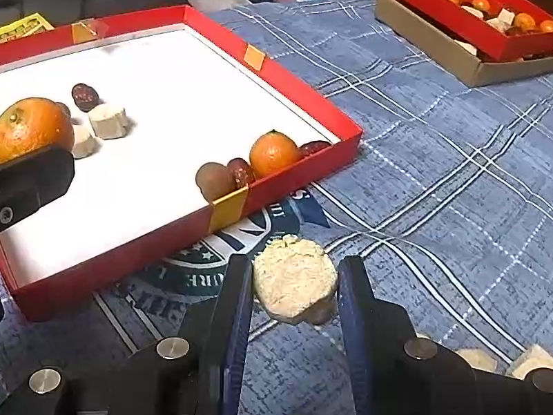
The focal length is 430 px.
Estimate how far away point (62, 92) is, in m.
0.321
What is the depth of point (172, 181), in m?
0.273
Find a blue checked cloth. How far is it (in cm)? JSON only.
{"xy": [506, 201], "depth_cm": 32.0}
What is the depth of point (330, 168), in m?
0.313
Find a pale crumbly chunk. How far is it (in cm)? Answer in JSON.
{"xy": [295, 281], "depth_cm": 11.3}
